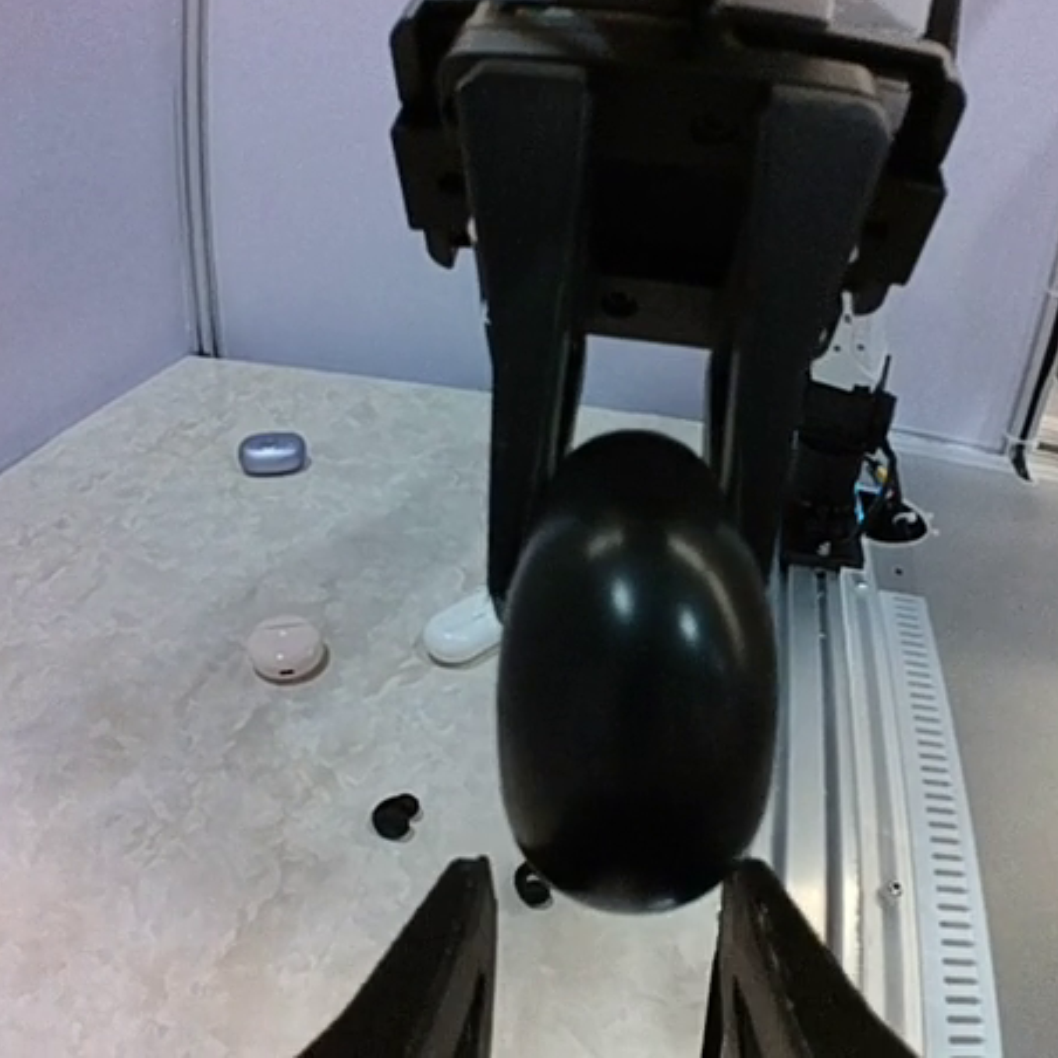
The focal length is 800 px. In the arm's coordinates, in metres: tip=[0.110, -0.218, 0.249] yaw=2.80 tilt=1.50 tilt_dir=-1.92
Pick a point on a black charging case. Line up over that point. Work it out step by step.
Black charging case: pixel (633, 672)
Where the gripper would land: (606, 897)
Error right in the picture ≈ -0.003 m
Error up in the picture ≈ -0.010 m (as if seen from straight overhead; perspective puts the point's pixel above the landing spot)
Picture right, in the arm's axes = (cos(yaw), sin(yaw)) = (cos(2.80), sin(2.80)) = (-0.942, 0.335)
Picture up, in the arm's axes = (-sin(yaw), cos(yaw)) = (-0.335, -0.942)
Move = error right * picture right + error up * picture up = -0.003 * (-0.942, 0.335) + (-0.010) * (-0.335, -0.942) = (0.006, 0.008) m
New position = tip + move = (0.110, -0.218) + (0.006, 0.008) = (0.116, -0.210) m
Distance to move = sqrt(0.006^2 + 0.008^2) = 0.010 m
Lined up already (within 0.02 m)? 0.010 < 0.02, so yes
